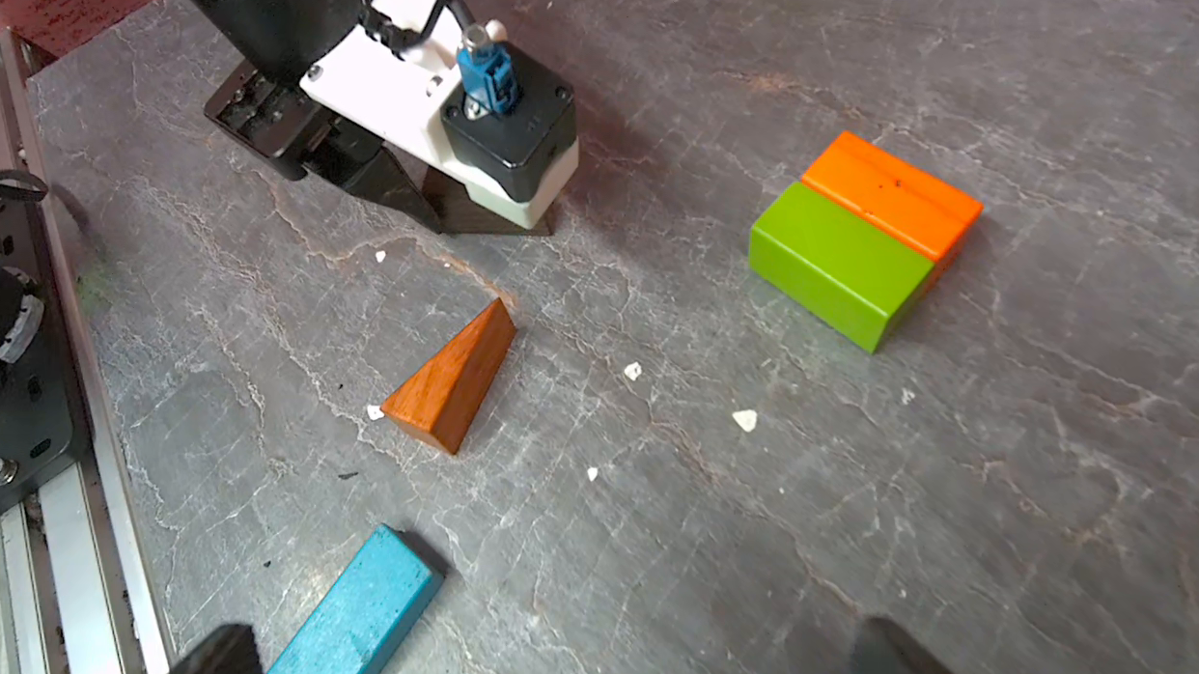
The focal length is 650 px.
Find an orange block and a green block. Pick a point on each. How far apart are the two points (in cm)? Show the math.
Orange block: pixel (879, 186), depth ≈ 25.6 cm
Green block: pixel (841, 267), depth ≈ 24.4 cm
Difference in the image plane ≈ 3.7 cm
Depth difference = 25.6 - 24.4 = 1.2 cm
Straight-line distance = √(difference in the image plane² + depth difference²) = √(3.7² + 1.2²) = 3.9 cm
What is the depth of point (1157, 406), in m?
0.23
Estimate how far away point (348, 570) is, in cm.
24.6
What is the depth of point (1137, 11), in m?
0.30
